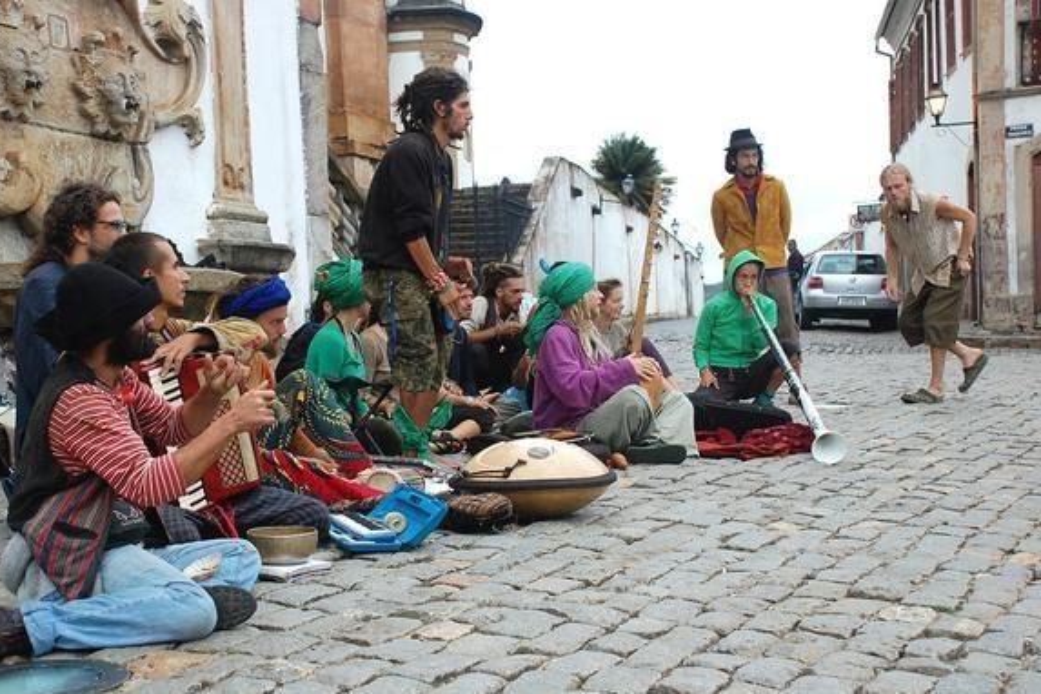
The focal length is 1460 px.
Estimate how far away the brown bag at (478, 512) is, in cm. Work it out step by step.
Edge pixels: (443, 519), (514, 519)
Physical span ~ 28.7 cm
Apparent span = 514 - 443 = 71 px
Depth = focal length * physical span / apparent span = 1460 * 28.7 / 71 = 590.2 cm
